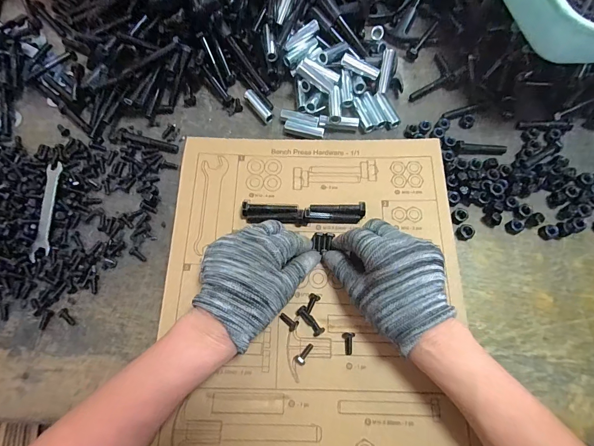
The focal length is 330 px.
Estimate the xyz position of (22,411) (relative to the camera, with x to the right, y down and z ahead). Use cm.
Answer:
(-27.3, 18.8, 32.5)

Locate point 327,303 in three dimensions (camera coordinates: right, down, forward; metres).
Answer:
(0.030, 0.081, 0.329)

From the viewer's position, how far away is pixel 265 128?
42.6cm

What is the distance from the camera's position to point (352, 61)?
418mm

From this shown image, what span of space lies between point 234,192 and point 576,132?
1.438ft

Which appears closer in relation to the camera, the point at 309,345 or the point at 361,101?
the point at 309,345

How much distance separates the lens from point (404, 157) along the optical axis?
384 mm

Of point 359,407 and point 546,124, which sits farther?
point 546,124

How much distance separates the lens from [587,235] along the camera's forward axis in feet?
1.213

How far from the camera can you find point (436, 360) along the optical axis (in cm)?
25.8

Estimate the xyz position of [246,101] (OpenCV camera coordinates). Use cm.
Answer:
(-6.7, -16.1, 43.2)

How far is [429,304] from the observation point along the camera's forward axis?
0.269 m

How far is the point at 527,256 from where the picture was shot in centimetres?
36.4

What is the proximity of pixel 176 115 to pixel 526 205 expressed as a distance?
17.48 inches

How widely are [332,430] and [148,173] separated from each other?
1.131 feet

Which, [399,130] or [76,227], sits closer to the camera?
[76,227]

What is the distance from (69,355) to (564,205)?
1.861ft

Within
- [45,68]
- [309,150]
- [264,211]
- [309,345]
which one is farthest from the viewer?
[45,68]

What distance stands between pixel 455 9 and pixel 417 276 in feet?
1.312

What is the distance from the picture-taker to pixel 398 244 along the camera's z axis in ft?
0.889

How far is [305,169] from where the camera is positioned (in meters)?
0.383

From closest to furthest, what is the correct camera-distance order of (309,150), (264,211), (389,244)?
(389,244) → (264,211) → (309,150)

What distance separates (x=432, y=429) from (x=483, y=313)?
130mm
